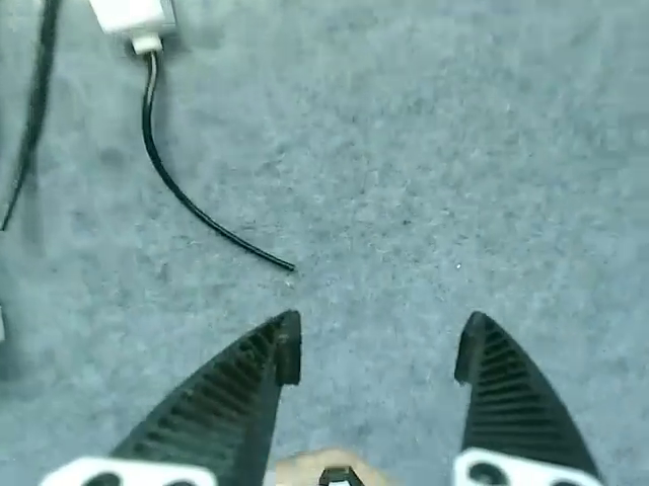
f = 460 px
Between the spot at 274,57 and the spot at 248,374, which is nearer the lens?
The spot at 248,374, I think.
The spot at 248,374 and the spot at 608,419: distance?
Around 22.0 cm.
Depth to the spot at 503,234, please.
Somewhere near 22.2 cm.
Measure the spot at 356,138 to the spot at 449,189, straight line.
Estimated: 5.1 cm.
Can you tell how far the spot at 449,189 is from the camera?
It's about 21.9 cm away.
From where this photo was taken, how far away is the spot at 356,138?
Roughly 21.5 cm.
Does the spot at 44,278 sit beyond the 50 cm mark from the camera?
No
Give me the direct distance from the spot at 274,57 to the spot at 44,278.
Estimated: 15.1 cm.
